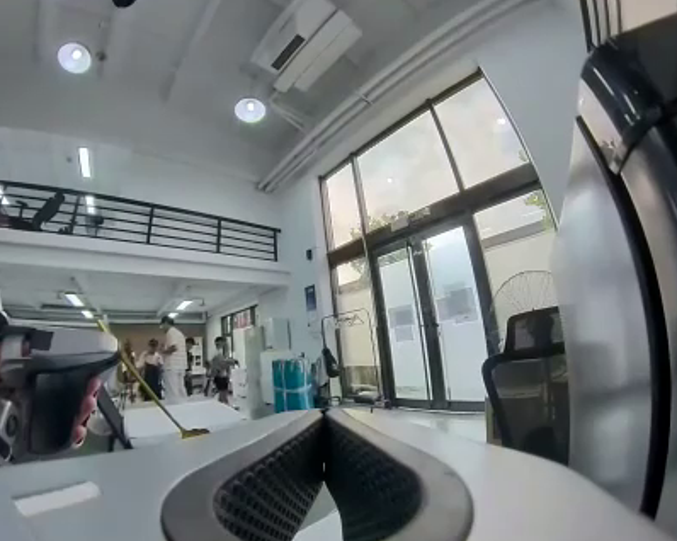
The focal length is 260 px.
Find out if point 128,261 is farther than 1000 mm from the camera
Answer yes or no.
Yes.
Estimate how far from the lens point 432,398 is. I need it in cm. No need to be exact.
About 305 cm.
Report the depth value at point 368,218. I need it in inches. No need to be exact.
About 166 in.
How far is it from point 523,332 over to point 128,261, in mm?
About 4581 mm.
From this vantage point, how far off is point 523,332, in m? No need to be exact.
About 0.82 m.
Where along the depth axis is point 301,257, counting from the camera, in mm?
About 4905 mm.
